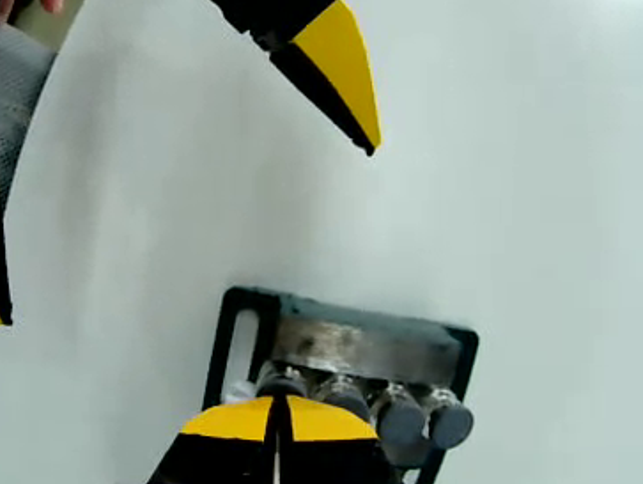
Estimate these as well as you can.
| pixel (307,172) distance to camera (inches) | 8 |
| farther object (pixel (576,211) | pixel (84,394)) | pixel (576,211) |
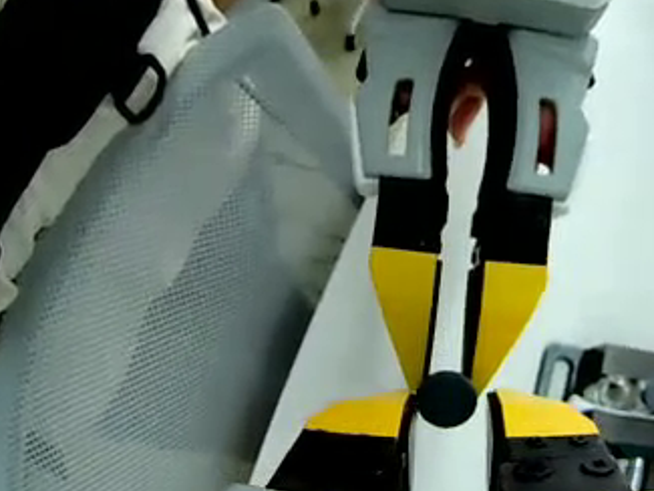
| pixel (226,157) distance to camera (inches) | 12 |
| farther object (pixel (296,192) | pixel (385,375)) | pixel (296,192) |
